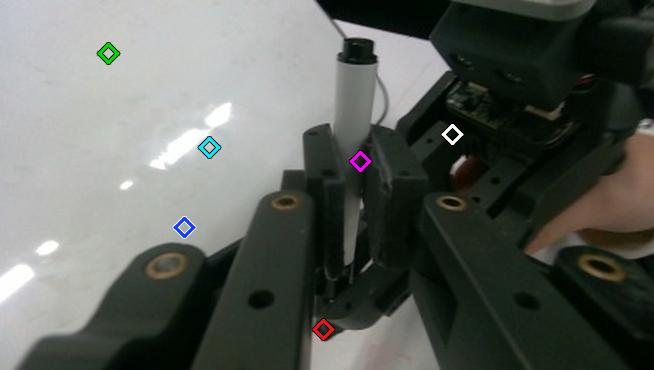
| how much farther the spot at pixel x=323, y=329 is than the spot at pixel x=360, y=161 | 3 cm |
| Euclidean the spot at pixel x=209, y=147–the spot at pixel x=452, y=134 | 14 cm |
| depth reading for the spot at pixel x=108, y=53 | 19 cm |
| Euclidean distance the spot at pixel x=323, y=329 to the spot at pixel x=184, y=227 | 10 cm |
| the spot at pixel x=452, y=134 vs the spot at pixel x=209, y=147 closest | the spot at pixel x=452, y=134 |
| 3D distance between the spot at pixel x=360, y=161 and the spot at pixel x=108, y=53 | 17 cm |
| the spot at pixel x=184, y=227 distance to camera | 19 cm |
